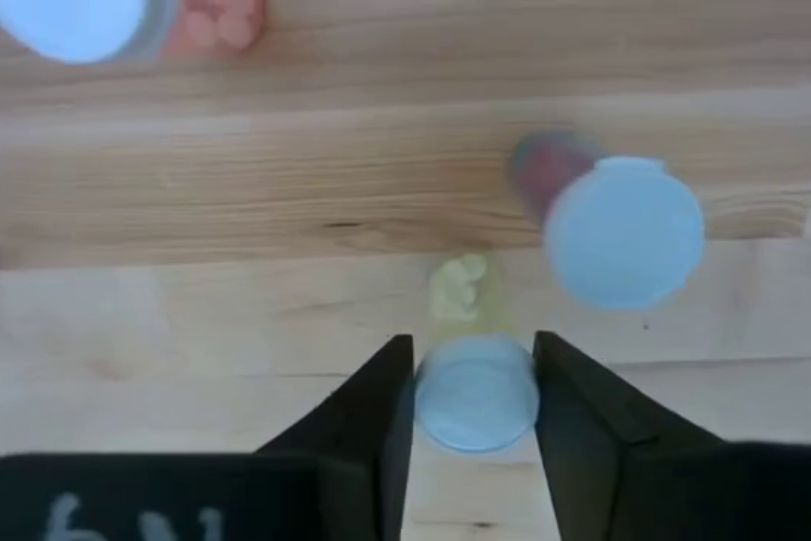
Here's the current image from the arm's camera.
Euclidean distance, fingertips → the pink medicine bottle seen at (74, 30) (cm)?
9.0 cm

